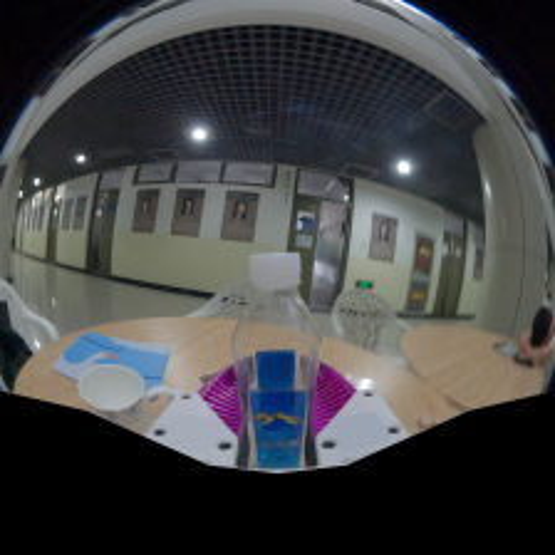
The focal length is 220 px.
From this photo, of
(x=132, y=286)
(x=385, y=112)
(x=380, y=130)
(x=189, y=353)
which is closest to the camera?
(x=189, y=353)

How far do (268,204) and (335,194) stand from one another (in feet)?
4.141

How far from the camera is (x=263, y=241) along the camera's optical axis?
3.840 metres

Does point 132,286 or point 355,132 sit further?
point 132,286

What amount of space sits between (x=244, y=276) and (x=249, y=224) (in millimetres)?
943

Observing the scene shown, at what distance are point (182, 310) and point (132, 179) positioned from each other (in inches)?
127.63

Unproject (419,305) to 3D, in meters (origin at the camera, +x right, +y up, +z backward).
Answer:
(3.059, -0.630, -3.910)

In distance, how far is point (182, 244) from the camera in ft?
12.440

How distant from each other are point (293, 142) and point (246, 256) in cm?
211.2

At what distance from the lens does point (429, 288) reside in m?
3.861

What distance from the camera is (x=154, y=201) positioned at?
3.653m

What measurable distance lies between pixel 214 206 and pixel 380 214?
3110mm

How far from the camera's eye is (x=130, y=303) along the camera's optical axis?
2.626 meters

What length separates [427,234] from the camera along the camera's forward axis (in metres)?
3.709

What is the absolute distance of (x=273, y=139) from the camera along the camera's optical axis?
258.8 centimetres

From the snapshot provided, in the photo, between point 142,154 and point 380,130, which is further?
point 142,154

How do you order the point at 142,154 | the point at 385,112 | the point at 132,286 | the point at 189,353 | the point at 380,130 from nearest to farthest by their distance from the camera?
1. the point at 189,353
2. the point at 385,112
3. the point at 380,130
4. the point at 142,154
5. the point at 132,286

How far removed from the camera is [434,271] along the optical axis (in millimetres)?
3811

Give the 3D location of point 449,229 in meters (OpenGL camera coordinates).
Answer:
(3.942, 1.090, -3.686)

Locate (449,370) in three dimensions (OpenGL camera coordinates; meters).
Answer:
(0.548, -0.299, -0.467)

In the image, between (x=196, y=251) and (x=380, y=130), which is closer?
(x=380, y=130)

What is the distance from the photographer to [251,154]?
3102mm

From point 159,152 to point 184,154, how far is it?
18.72 inches
